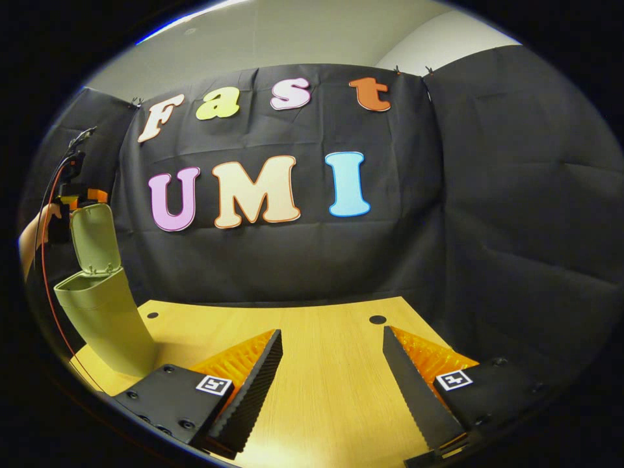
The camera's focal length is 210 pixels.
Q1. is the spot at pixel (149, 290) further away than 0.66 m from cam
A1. yes

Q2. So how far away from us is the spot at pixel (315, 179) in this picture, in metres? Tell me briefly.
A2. The estimated depth of the spot at pixel (315, 179) from the camera is 0.830 m.

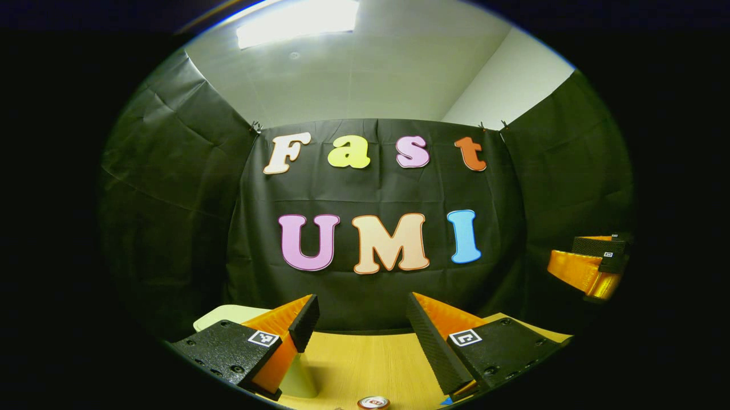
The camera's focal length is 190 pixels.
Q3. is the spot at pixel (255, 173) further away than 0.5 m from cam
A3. yes

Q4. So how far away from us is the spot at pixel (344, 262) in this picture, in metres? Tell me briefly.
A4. The estimated depth of the spot at pixel (344, 262) from the camera is 0.754 m.

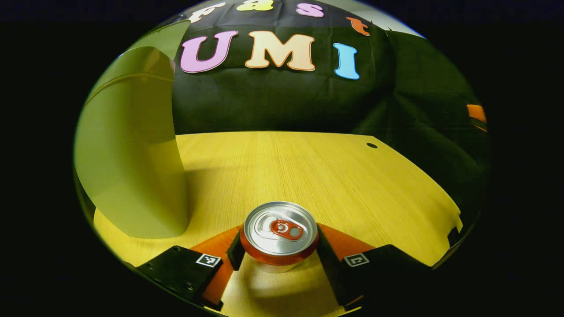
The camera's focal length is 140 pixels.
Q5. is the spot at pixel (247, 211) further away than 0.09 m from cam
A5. yes

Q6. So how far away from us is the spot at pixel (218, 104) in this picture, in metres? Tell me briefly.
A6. The estimated depth of the spot at pixel (218, 104) from the camera is 0.579 m.

